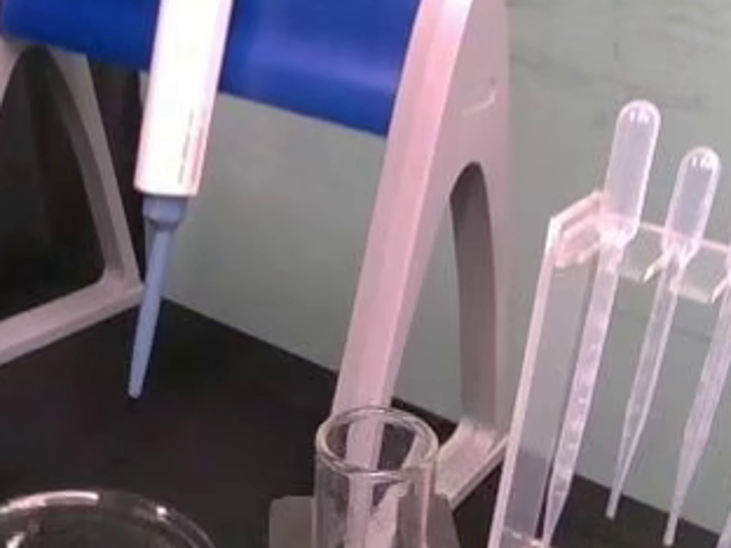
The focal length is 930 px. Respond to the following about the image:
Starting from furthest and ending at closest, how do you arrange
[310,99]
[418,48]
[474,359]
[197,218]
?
[197,218] > [474,359] > [310,99] > [418,48]

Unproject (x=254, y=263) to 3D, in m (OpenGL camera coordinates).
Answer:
(-0.122, 0.012, -1.003)

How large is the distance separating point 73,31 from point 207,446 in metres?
0.234

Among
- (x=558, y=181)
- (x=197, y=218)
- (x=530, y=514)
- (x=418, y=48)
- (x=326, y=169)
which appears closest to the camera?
(x=418, y=48)

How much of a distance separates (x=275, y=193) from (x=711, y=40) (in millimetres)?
443

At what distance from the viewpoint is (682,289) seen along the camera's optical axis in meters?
0.332

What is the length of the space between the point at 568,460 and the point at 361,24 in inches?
7.79

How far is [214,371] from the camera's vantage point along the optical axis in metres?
0.577

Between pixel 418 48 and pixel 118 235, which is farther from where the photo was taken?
pixel 118 235

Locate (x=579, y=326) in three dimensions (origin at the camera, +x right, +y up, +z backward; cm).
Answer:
(8.6, -2.1, -38.5)

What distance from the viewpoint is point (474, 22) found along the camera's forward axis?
337 mm

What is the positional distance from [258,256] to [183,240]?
0.106 metres

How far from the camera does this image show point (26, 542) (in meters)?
0.283

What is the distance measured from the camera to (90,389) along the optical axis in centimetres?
54.7

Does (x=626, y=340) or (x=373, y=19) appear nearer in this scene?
(x=373, y=19)

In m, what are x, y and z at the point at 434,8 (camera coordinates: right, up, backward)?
(0.025, 0.097, -0.335)

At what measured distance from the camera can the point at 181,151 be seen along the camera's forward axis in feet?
1.262

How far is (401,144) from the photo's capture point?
0.344 meters

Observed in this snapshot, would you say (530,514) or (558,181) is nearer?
(530,514)

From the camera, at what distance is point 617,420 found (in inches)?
33.18

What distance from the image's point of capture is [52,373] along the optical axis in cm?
55.7

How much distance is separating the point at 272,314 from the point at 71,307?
0.426 meters

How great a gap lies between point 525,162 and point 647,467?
0.292 meters
